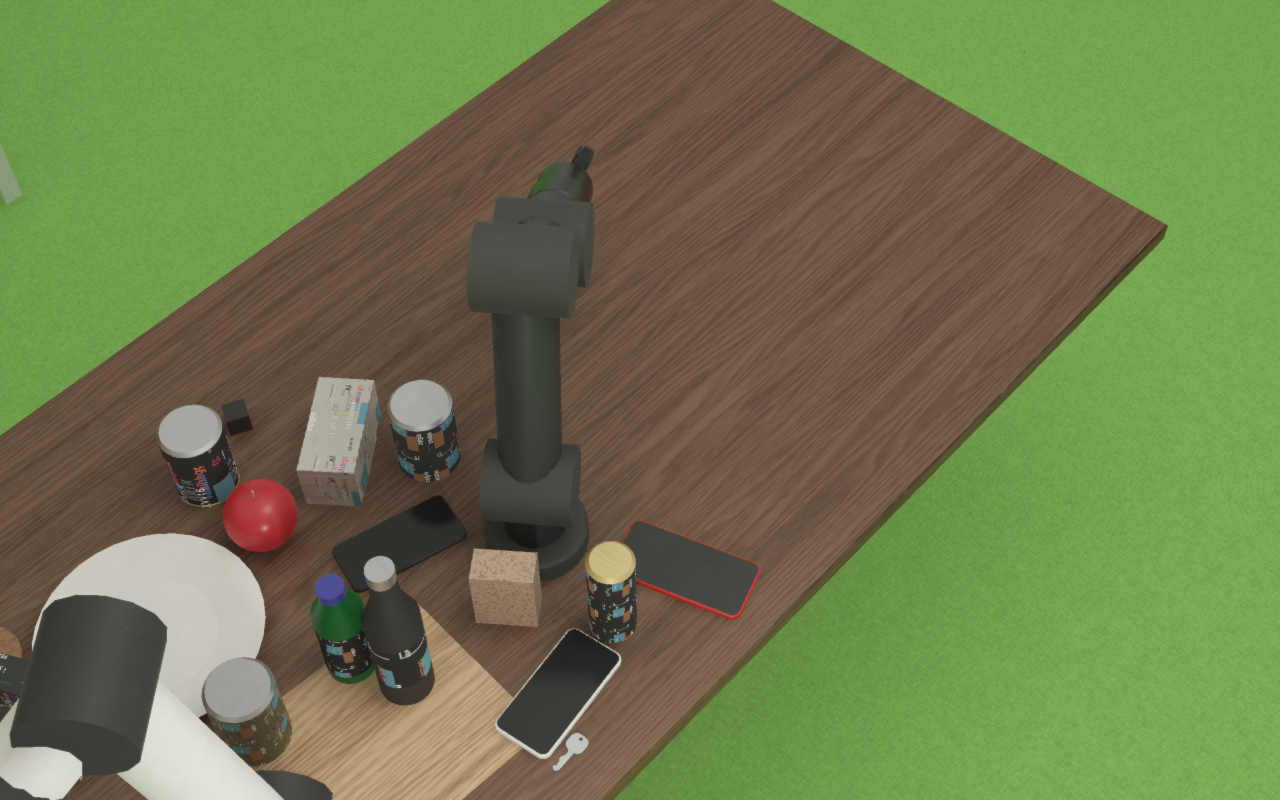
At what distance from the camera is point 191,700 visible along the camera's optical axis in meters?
1.80

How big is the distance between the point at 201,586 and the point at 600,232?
0.70 m

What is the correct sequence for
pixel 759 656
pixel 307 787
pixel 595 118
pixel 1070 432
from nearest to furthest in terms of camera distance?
pixel 307 787, pixel 595 118, pixel 759 656, pixel 1070 432

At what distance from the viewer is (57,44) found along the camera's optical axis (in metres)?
3.75

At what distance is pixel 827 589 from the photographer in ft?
9.48

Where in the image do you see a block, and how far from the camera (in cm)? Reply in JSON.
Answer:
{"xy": [237, 417], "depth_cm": 201.2}

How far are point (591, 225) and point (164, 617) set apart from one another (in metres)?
0.65

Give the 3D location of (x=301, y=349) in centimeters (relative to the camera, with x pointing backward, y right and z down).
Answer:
(-211.0, -42.3, -6.3)

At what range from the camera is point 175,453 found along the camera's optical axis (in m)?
1.88

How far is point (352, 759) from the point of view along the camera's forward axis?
5.824ft

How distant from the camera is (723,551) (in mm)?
1917

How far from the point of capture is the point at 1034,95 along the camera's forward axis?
3625mm

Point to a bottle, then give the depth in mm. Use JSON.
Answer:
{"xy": [341, 630], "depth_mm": 1740}

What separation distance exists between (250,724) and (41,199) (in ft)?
6.86

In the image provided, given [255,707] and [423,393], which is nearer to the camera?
[255,707]

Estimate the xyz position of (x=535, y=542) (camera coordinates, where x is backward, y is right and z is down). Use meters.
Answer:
(-1.880, -0.116, 0.159)

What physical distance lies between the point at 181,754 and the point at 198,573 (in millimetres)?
517

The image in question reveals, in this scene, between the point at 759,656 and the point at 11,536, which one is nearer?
the point at 11,536

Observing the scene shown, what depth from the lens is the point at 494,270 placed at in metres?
1.63
